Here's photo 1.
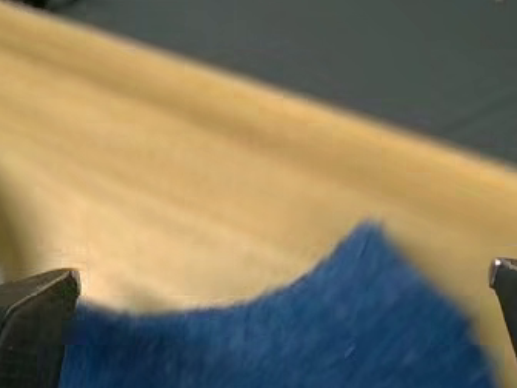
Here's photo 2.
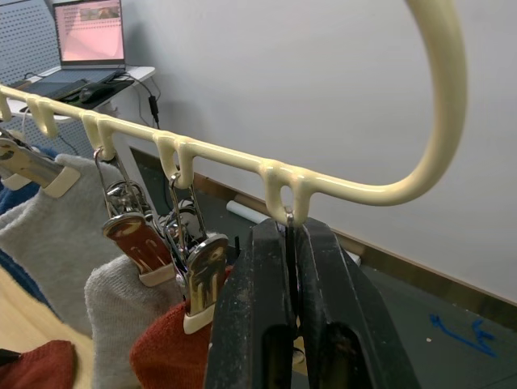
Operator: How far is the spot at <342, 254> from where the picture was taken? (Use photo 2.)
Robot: 7.3 centimeters.
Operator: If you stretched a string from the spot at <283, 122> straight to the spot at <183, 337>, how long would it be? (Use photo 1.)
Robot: 7.1 centimeters.
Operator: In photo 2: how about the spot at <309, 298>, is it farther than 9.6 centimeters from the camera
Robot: No.
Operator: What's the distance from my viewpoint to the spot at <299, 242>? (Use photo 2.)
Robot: 8.2 centimeters.
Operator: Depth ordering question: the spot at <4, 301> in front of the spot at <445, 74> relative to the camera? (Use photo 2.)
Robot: No.
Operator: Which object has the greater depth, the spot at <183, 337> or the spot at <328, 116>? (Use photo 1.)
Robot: The spot at <328, 116>.
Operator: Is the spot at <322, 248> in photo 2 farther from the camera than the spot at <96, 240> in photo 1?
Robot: No.
